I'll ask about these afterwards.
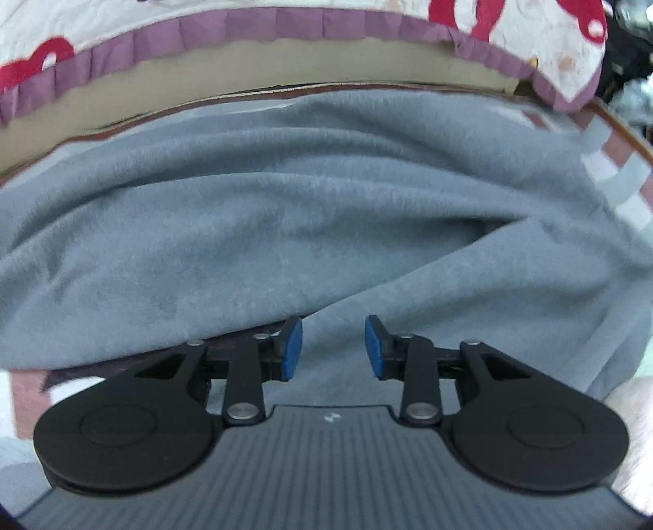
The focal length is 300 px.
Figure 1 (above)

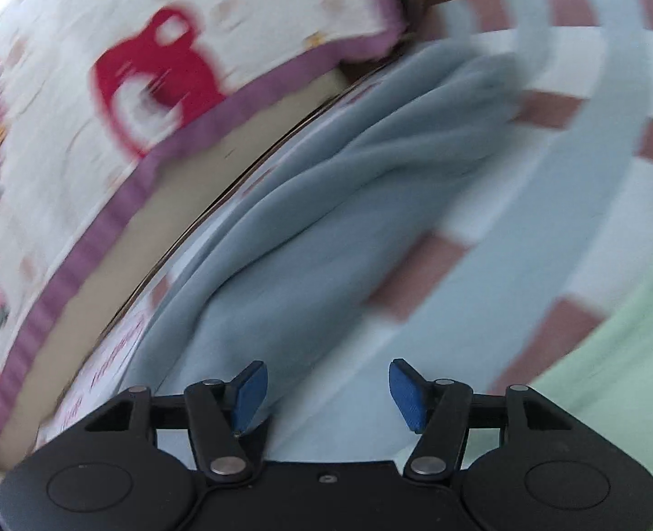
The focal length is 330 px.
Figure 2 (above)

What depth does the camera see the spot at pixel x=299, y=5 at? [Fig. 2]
~40.6 centimeters

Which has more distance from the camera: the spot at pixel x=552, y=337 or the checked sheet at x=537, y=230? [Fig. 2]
the checked sheet at x=537, y=230

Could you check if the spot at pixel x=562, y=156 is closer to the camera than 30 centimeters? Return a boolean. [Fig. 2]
true

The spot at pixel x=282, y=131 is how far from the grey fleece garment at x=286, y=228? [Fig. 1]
~10.8 centimeters

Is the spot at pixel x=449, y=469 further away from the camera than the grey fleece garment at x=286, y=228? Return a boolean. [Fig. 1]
false

